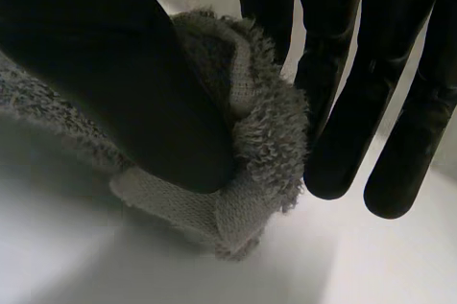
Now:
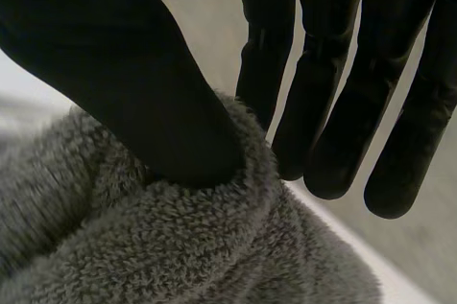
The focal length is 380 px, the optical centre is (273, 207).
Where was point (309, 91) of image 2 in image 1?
moved
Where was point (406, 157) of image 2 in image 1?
on the gripper
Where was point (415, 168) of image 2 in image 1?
on the gripper
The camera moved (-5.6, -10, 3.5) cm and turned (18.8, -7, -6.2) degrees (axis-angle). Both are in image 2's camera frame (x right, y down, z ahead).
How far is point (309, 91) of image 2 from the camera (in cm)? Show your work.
In image 1: it moved, so can't triangulate
Depth by eye ≈ 13.7 cm
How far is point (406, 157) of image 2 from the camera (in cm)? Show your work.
In image 1: it moves with the camera, so can't triangulate
Depth by eye ≈ 11.5 cm
